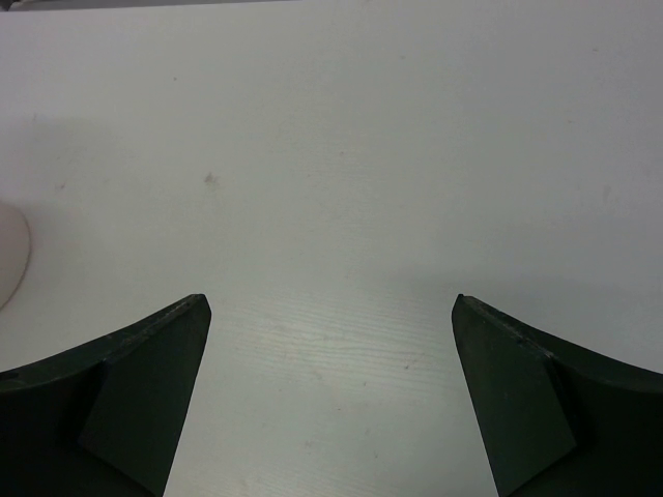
(1) Depth order question: does the spot at pixel <479, 186> come after the spot at pixel <171, 187> going away from the camera? Yes or no?
Solution: no
(2) In terms of depth, which comes first from the camera: the spot at pixel <540, 345> or the spot at pixel <458, 187>?
Solution: the spot at pixel <540, 345>
(3) depth from camera for the spot at pixel <280, 271>
Roughly is fine.
Solution: about 37 cm
(4) What depth would a depth sensor at the camera report for the spot at pixel <403, 16>? Roughly is fine.
Solution: about 45 cm
(5) From this vantage point, how far off is the spot at pixel <99, 171>? Roughly is fine.
Solution: about 47 cm
(6) The spot at pixel <403, 16> is how far from the spot at pixel <540, 345>? Roughly is fine.
Solution: about 46 cm
